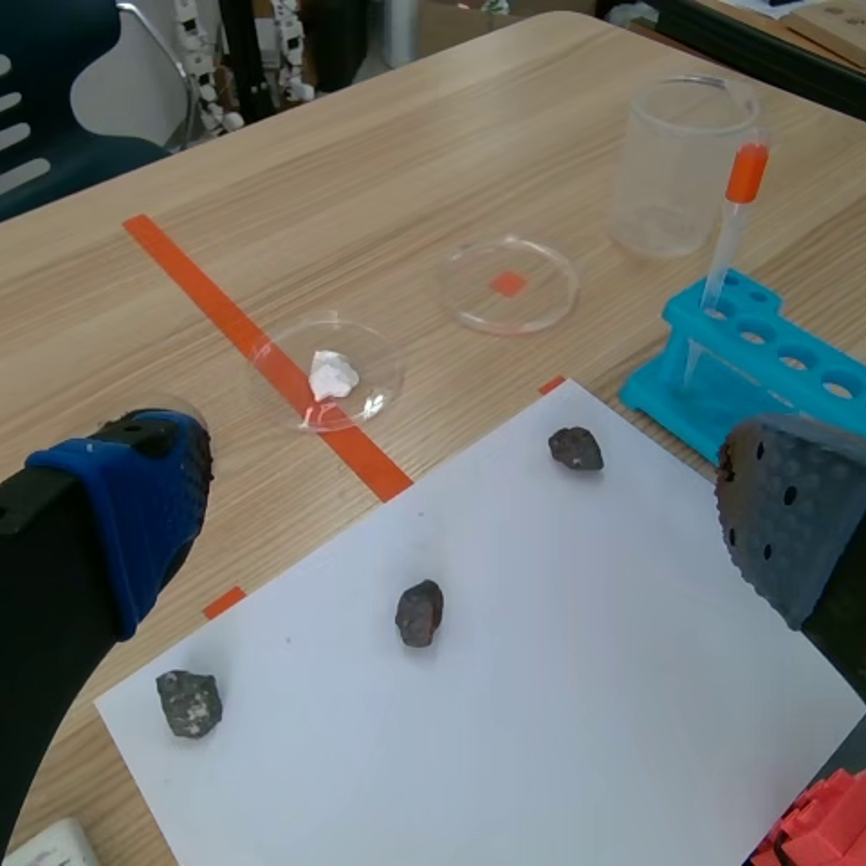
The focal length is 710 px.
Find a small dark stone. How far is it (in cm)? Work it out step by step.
Pixel: (192, 708)
Edges: (182, 671), (200, 736)
Size in pixels = sqrt((200 - 182)^2 + (736 - 671)^2) = 67 px
Physical size ≈ 2.7 cm
Distance = focal length * physical size / size in pixels = 710 * 2.7 / 67 = 28.6 cm
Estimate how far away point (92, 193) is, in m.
0.550
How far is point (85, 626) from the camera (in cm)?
8.8
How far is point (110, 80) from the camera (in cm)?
174.0
